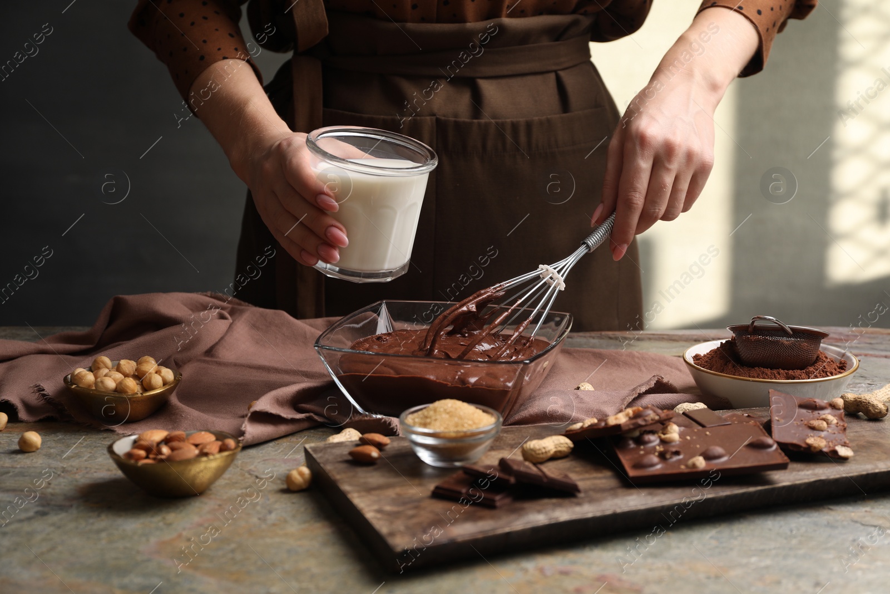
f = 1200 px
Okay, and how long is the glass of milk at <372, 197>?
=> 119 mm.
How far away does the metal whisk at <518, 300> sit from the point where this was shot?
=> 1046 mm.
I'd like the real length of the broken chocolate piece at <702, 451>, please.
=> 105 mm.
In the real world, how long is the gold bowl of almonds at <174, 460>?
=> 78 mm.
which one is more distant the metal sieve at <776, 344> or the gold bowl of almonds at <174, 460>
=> The metal sieve.
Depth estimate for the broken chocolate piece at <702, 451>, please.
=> 794 mm.
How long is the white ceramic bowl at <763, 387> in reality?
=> 121 mm.
